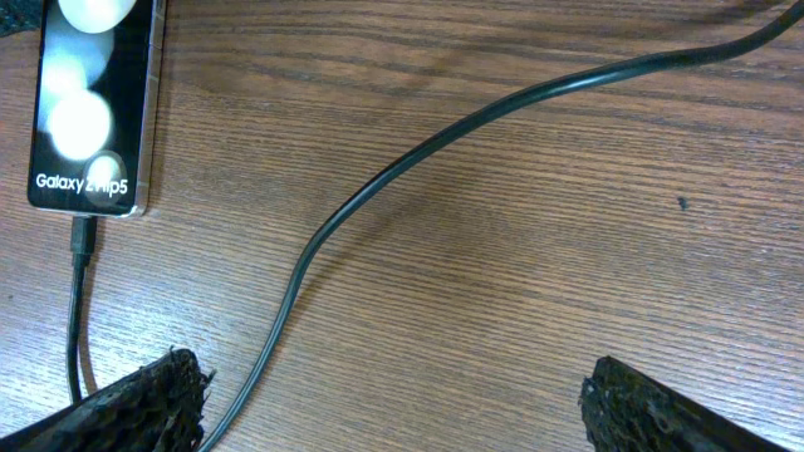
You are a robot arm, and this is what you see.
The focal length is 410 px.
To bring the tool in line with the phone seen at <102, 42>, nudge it left.
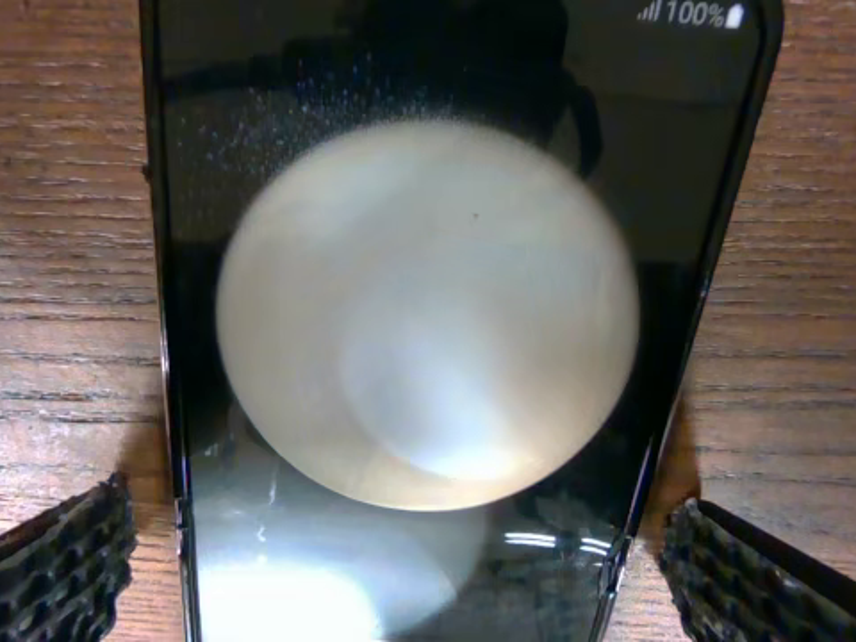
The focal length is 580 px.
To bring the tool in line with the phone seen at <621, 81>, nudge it right.
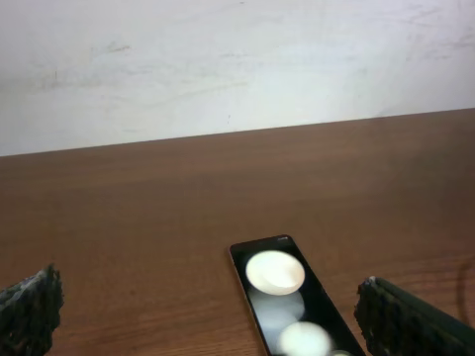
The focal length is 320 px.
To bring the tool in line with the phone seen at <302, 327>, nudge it right.
